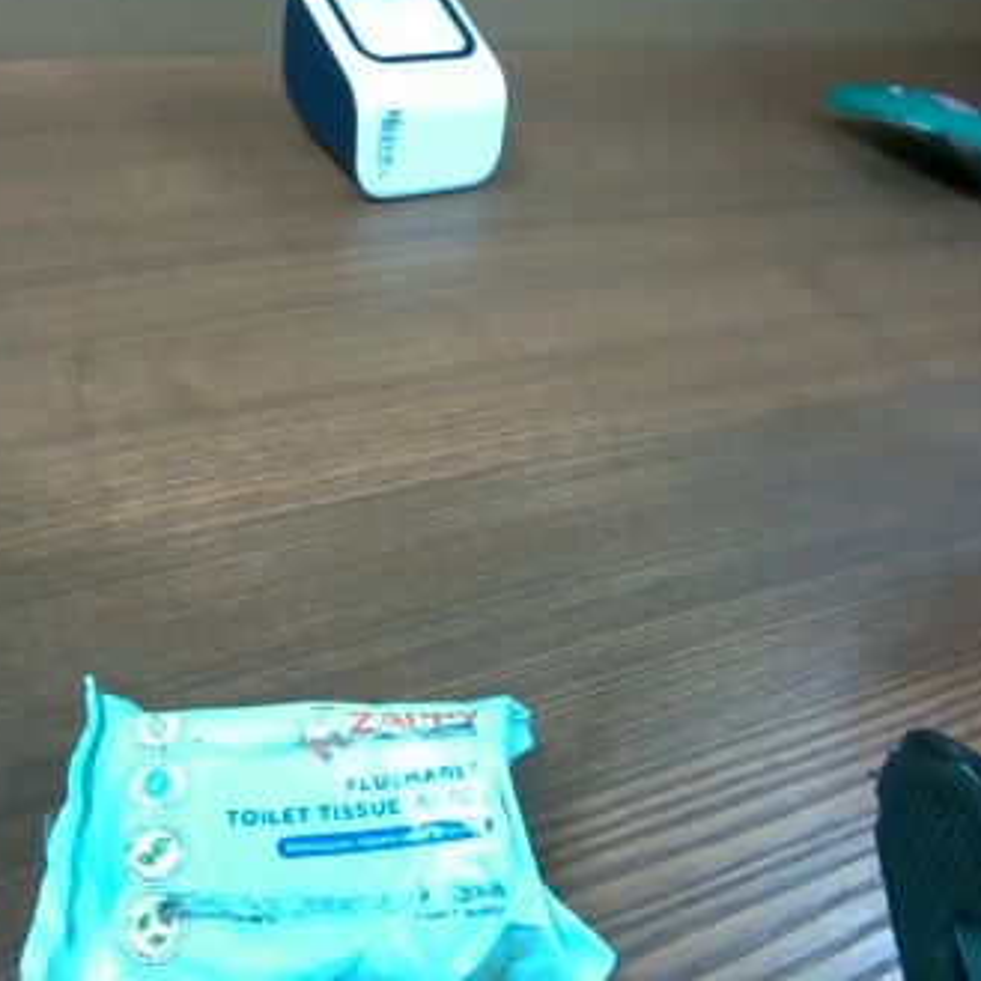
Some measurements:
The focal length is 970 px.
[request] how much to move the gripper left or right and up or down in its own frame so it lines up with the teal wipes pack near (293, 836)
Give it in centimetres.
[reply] 2.0 centimetres left, 10.4 centimetres down.
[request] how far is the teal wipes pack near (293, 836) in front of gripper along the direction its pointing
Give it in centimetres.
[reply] 8.7 centimetres forward.
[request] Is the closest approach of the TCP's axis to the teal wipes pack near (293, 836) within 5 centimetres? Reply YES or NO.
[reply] NO.
